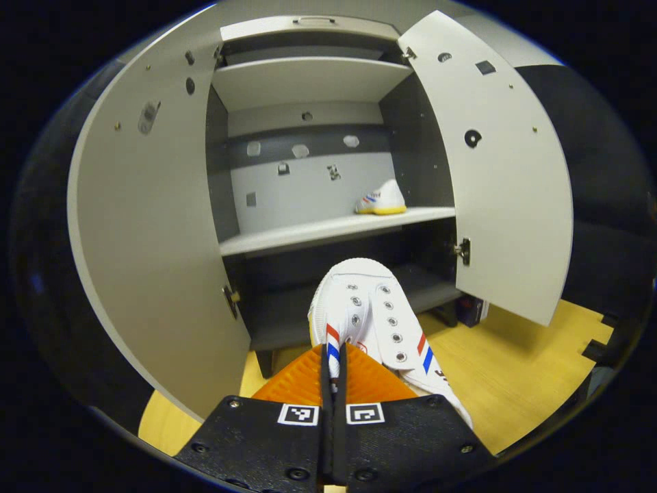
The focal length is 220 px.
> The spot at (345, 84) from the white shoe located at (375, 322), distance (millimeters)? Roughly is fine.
Around 623 mm.
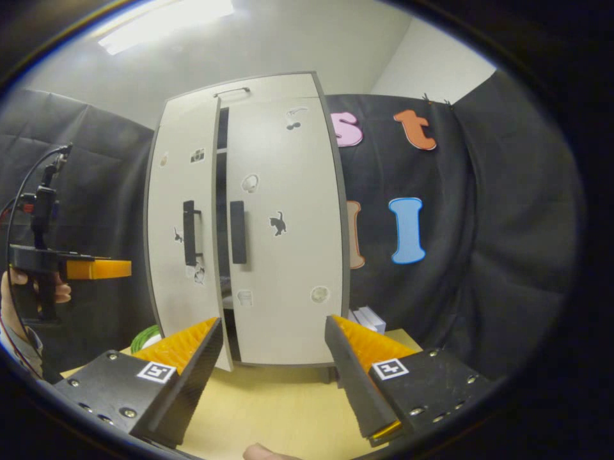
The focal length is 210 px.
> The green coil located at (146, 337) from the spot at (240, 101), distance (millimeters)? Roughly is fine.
Around 939 mm.
